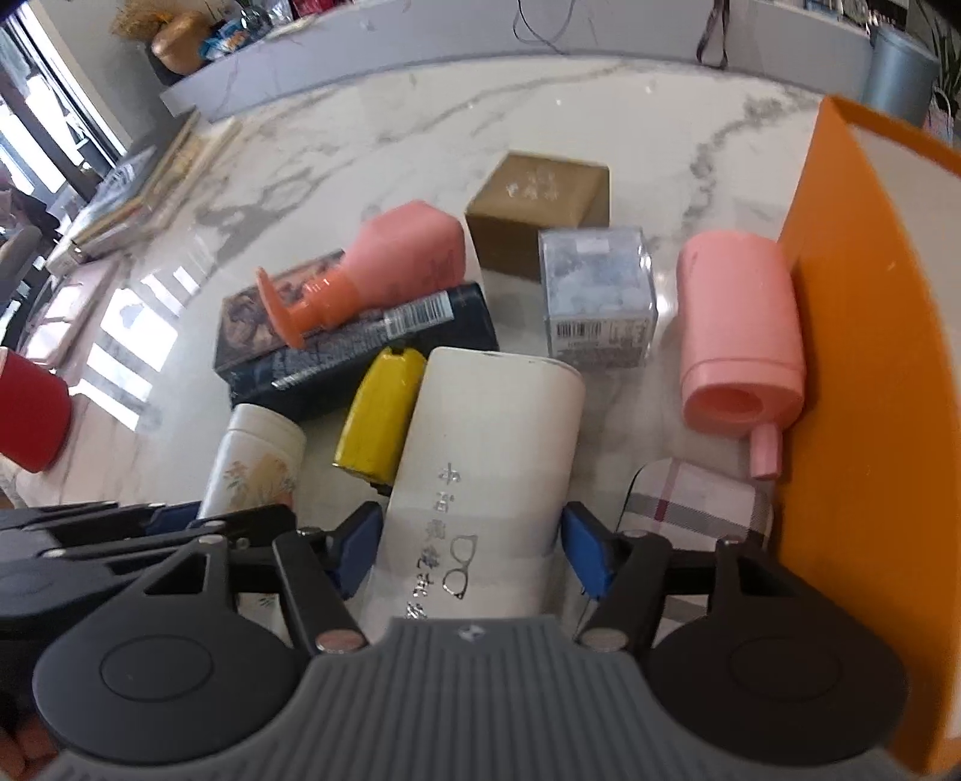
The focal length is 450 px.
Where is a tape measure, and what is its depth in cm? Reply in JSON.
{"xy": [380, 415], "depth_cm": 14.5}
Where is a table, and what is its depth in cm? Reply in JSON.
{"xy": [541, 109], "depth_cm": 31.1}
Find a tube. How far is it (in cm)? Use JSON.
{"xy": [256, 463], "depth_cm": 16.7}
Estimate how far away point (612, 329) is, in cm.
16.8
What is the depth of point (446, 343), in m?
0.192
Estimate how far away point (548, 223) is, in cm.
18.8
